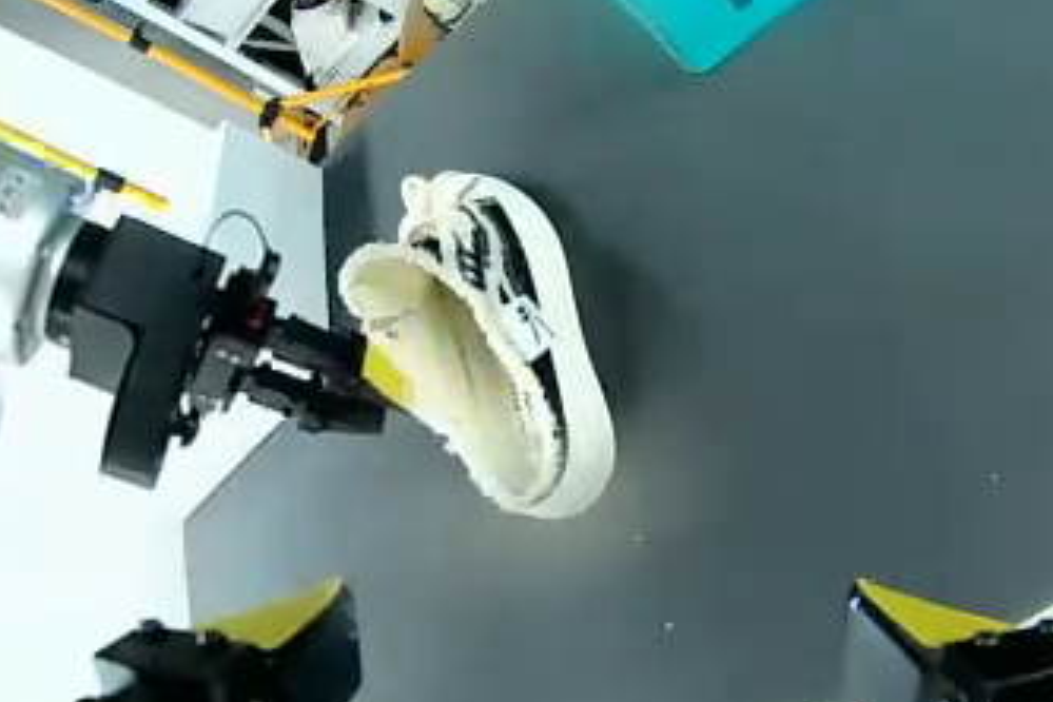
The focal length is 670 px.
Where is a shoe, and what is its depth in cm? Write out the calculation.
Pixel: (488, 355)
Edge pixels: (371, 385), (579, 318)
Apparent size = √((579 − 371)² + (385 − 318)²) = 219 px
Real size ≈ 12.2 cm
Distance from the camera = focal length × real size ÷ apparent size = 670 × 12.2 ÷ 219 = 37.3 cm
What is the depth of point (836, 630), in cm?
27.8
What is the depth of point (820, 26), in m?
0.372
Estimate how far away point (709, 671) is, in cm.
30.6
